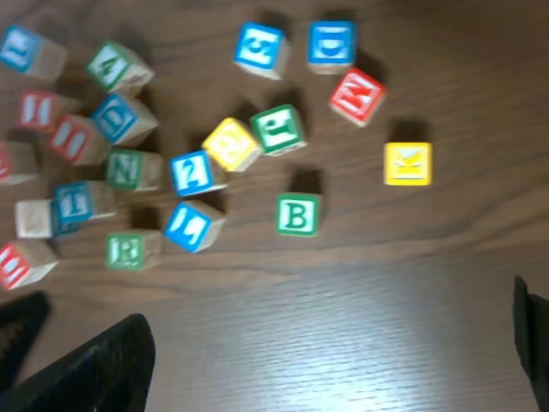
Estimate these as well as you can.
### If crop_x is updated from the block @ 194,224's center x to the yellow cube @ 409,156's center x, does the crop move toward the left or right?
right

### If a box is put right beside the yellow cube @ 409,156 on its right-hand side in the picture, is it horizontally closer to the block @ 194,224 than the yellow cube @ 409,156 is?
no

### Which of the yellow cube @ 409,156 or the block @ 194,224 sits with a smaller gap to the image's lower border?
the block

